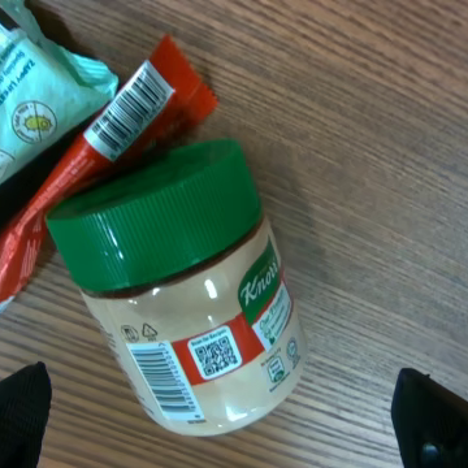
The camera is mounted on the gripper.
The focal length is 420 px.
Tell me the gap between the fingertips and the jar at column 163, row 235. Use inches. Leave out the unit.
1.6
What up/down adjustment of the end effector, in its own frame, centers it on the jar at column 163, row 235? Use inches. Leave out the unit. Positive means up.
0.9
